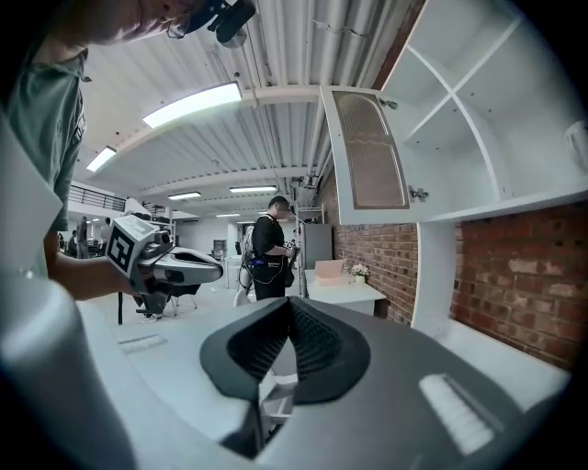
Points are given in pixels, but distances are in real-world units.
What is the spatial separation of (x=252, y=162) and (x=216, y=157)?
0.786 m

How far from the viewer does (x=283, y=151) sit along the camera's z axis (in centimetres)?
253.8

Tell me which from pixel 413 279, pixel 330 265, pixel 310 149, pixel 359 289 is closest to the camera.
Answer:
pixel 413 279

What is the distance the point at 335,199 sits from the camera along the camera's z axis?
239.5cm

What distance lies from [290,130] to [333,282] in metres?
2.301

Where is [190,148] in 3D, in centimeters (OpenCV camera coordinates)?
(-190.7, -163.1, 211.0)

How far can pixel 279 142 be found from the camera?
7.464ft

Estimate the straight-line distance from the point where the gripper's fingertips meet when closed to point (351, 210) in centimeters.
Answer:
39.4

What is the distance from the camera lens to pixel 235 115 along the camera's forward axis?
5.121 feet

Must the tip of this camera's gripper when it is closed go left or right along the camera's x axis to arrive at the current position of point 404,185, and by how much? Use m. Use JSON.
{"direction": "right", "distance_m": 0.415}

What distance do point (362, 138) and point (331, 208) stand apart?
7.789 ft

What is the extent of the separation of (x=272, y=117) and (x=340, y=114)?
1791mm

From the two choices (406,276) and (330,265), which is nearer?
(406,276)

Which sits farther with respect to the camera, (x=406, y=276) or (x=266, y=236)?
(x=266, y=236)

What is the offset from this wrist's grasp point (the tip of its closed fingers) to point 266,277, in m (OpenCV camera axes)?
(-0.218, 0.389, 1.218)

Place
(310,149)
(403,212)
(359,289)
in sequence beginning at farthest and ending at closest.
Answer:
1. (310,149)
2. (359,289)
3. (403,212)

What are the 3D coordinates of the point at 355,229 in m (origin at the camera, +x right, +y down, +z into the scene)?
(0.814, -0.047, 1.646)

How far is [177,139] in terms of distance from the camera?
1.776 metres

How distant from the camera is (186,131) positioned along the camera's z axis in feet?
5.479

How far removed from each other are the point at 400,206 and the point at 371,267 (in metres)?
1.057

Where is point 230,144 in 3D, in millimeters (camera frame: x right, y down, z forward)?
(-1097, -1628, 2209)

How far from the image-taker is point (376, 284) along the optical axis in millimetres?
1149

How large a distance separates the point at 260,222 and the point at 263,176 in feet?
7.598

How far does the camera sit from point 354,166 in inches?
16.83

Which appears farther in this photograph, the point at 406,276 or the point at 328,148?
the point at 328,148

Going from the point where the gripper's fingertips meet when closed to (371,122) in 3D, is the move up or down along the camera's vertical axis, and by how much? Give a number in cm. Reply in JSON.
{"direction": "up", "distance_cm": 49.9}

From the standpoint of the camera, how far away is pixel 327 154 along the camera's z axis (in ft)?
6.532
